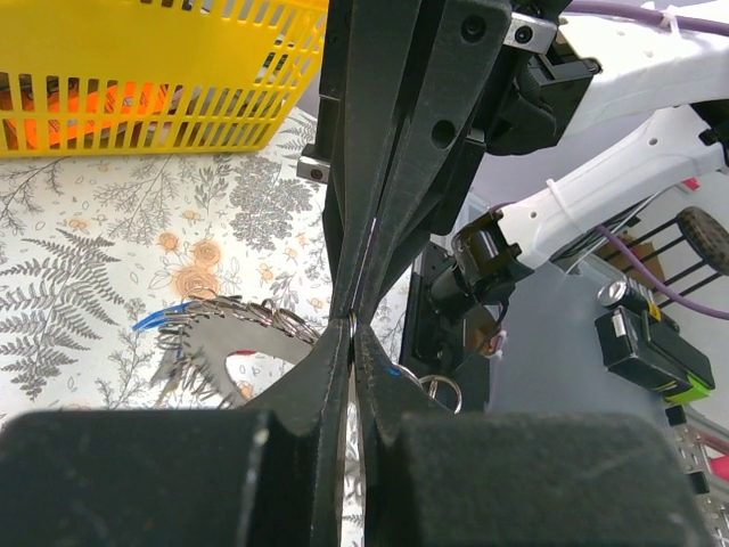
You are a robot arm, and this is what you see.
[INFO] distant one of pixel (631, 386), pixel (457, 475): pixel (631, 386)
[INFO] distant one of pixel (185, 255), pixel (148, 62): pixel (185, 255)
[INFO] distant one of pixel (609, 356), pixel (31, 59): pixel (609, 356)
